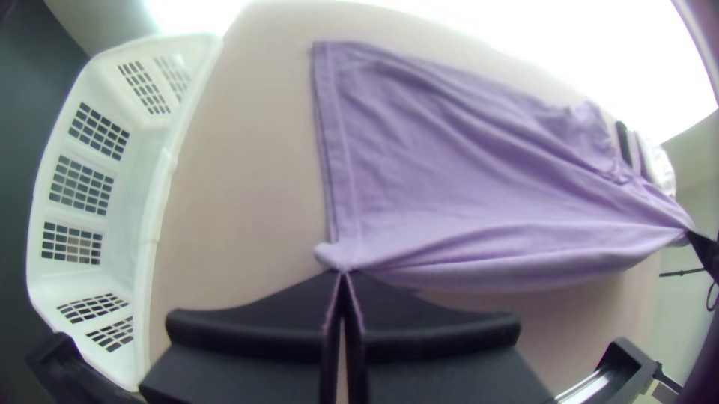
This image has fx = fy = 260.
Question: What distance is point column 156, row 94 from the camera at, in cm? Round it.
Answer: around 43 cm

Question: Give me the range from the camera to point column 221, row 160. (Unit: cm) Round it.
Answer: around 27 cm

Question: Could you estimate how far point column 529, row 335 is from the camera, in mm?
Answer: around 241 mm

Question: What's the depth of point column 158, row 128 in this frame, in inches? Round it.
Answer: around 21 in

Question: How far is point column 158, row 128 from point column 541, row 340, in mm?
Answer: around 890 mm

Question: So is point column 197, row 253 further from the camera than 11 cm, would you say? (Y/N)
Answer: Y

